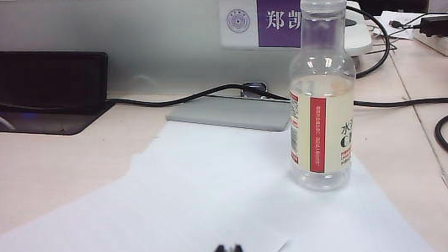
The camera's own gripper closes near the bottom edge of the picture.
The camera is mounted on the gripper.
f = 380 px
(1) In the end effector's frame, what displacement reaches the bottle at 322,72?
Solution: right by 5.7 cm, down by 8.0 cm, forward by 25.3 cm
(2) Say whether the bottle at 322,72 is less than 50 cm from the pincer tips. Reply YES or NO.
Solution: YES
